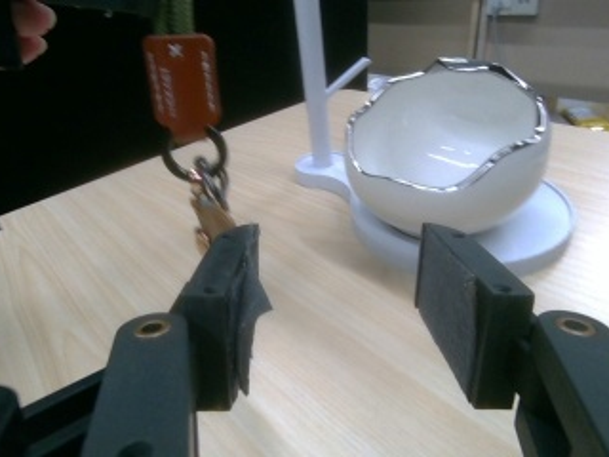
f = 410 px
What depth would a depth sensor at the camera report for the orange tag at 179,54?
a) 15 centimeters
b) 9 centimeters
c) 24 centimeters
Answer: a
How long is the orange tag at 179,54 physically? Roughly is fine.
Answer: 4 centimeters
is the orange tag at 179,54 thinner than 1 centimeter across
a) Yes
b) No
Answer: b
